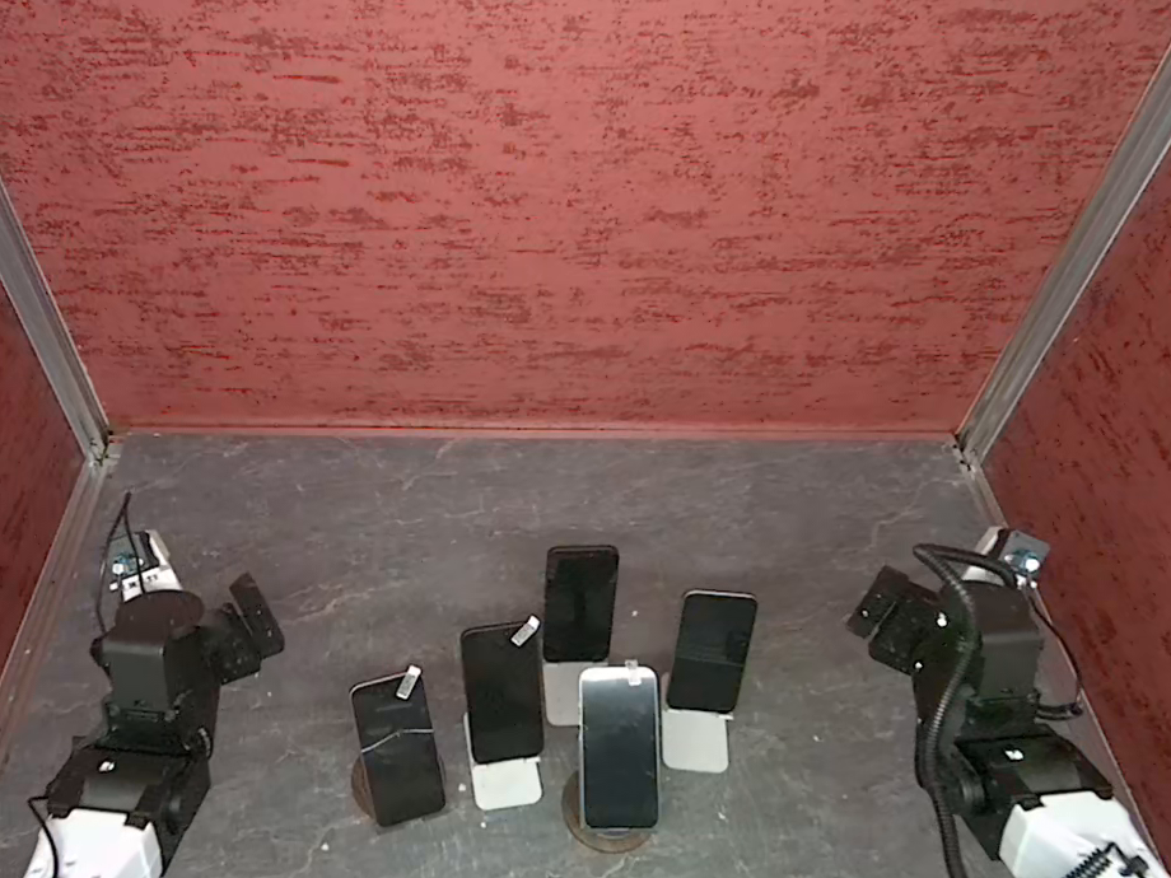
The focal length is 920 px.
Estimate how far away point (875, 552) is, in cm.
111.9
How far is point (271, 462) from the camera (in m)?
1.212
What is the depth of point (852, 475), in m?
1.198
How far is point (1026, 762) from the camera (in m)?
0.593
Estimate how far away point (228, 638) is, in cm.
73.3
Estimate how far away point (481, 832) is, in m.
0.898
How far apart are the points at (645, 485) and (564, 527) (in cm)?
12.8
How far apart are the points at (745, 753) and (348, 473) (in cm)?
59.7
